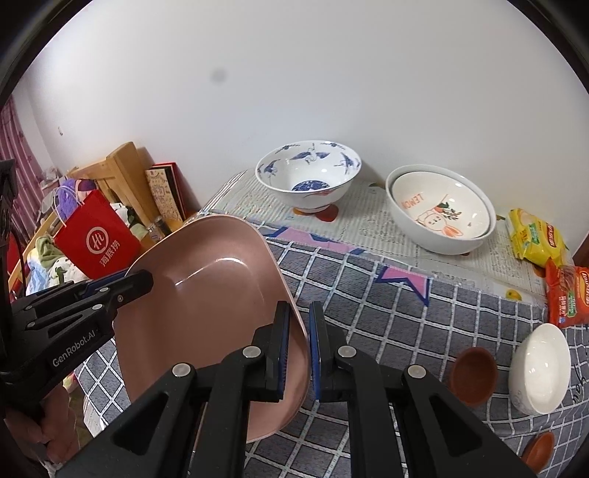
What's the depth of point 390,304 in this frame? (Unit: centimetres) Point 390,304 sits about 27.0 cm away.
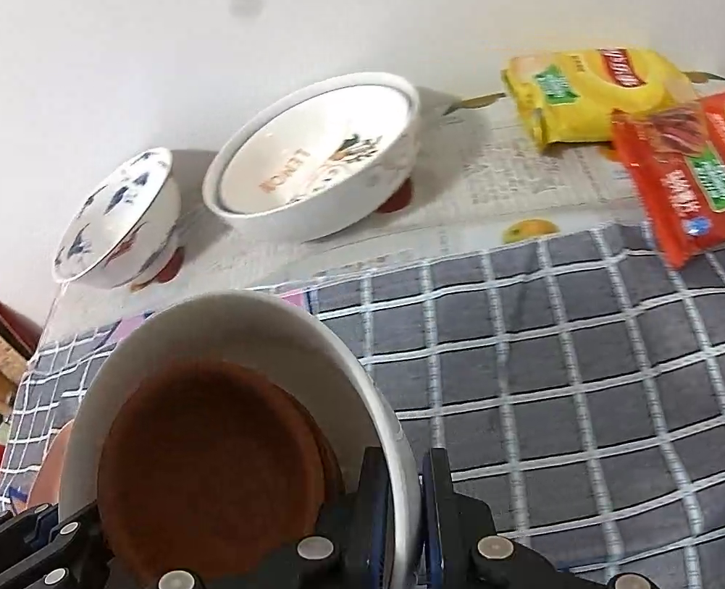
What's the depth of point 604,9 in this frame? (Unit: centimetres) Point 604,9 sits about 33.2 cm away.
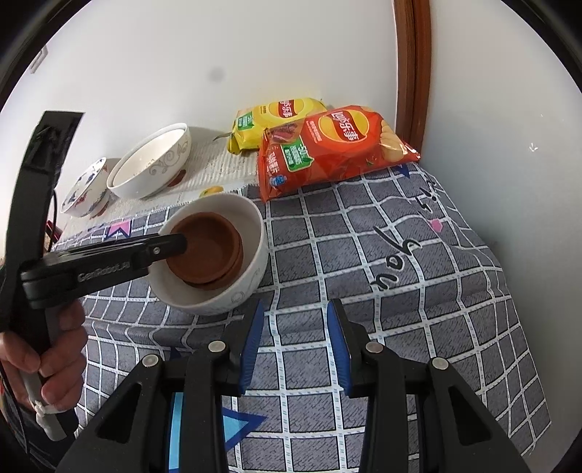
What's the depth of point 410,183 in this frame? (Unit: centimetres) Point 410,183 sits about 25.5 cm away.
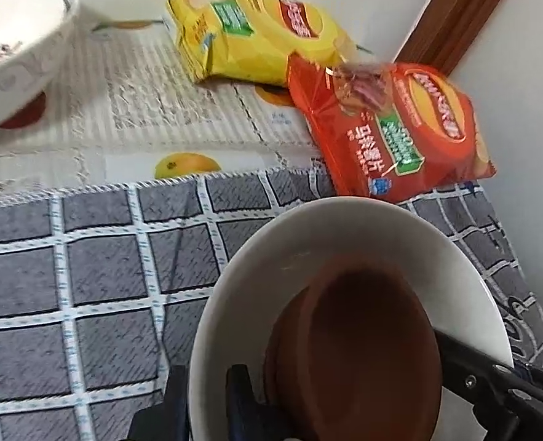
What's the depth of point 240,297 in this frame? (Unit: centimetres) Point 240,297 sits about 10.6 cm away.
